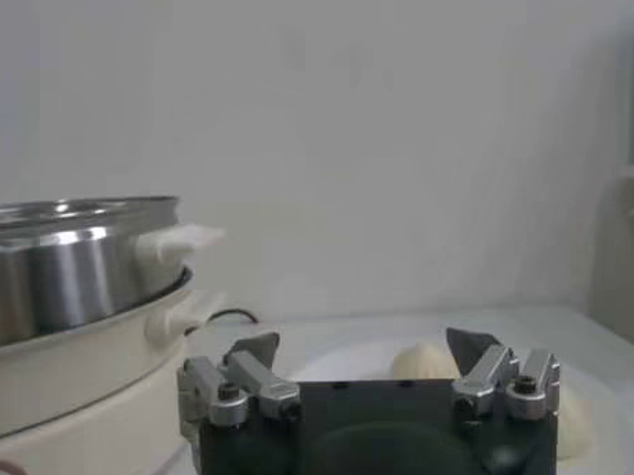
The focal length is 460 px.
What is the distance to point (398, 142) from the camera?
681 millimetres

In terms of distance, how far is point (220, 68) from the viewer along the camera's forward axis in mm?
672

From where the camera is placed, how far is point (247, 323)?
0.734 m

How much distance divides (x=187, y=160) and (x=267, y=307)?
25.6 cm

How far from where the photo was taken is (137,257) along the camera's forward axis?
0.341m

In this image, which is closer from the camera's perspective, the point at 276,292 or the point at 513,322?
the point at 513,322

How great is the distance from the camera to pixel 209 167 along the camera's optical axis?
0.699m

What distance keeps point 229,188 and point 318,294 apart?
0.214 meters

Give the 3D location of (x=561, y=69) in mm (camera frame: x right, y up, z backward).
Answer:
(368, 252, -656)

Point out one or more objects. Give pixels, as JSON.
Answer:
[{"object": "baozi", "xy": [420, 361]}]

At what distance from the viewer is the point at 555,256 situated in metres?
0.702

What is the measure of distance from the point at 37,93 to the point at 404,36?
537 mm

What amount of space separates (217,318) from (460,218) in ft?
1.365

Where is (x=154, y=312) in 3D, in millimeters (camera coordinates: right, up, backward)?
(-119, -56, -345)

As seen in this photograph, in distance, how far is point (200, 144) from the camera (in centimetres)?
69.3

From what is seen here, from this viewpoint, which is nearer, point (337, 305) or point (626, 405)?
point (626, 405)

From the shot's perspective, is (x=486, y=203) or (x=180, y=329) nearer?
(x=180, y=329)

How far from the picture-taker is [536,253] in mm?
702
